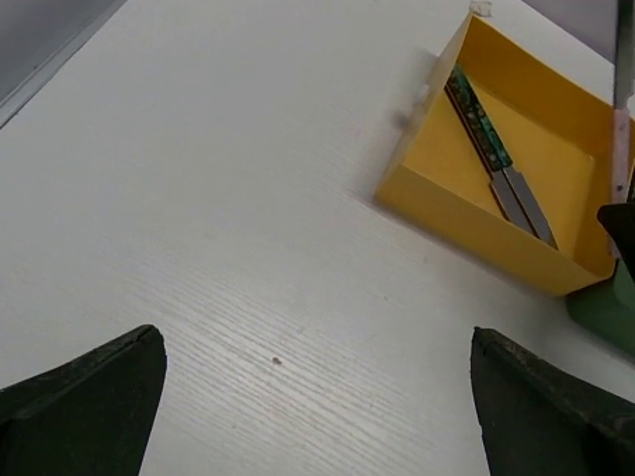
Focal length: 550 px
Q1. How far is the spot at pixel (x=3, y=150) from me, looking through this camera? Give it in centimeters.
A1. 39.8

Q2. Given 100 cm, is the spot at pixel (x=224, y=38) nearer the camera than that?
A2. Yes.

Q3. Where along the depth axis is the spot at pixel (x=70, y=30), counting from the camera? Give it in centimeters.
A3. 47.0

